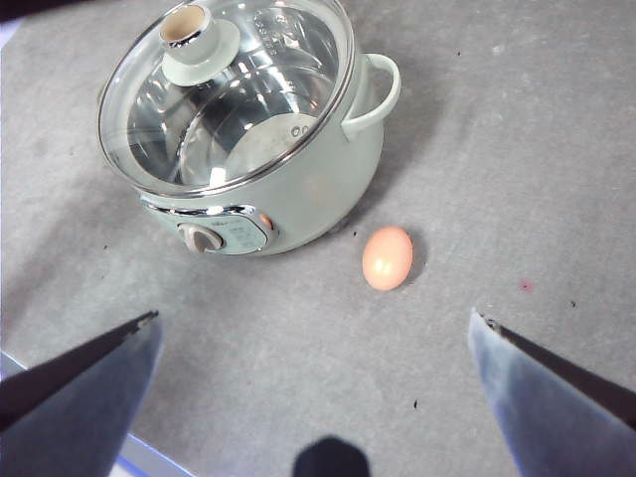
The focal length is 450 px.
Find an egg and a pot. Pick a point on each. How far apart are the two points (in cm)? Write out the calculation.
Egg: pixel (388, 257), depth ≈ 37.6 cm
Pot: pixel (328, 189), depth ≈ 37.5 cm
Offset in the image plane ≈ 7.6 cm
Depth offset = 37.6 - 37.5 = 0.1 cm
Total distance = √(offset in the image plane² + depth offset²) = √(7.6² + 0.1²) = 7.6 cm
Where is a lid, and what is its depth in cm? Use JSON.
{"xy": [229, 89], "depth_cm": 47.0}
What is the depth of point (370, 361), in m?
0.380
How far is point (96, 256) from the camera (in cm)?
52.1
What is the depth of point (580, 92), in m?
0.425
